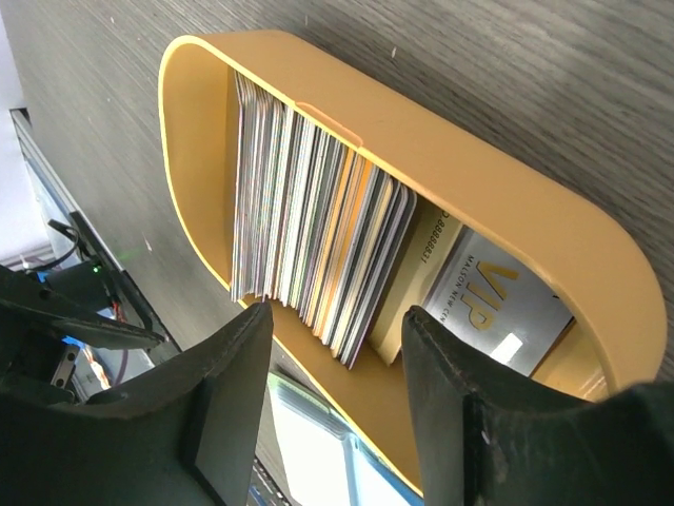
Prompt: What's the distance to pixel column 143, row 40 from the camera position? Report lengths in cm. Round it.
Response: about 27 cm

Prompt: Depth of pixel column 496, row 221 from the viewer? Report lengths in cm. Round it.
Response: about 10 cm

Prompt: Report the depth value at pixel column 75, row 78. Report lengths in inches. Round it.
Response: about 15 in

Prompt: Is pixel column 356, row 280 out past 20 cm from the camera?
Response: no

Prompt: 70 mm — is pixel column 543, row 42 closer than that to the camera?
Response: no

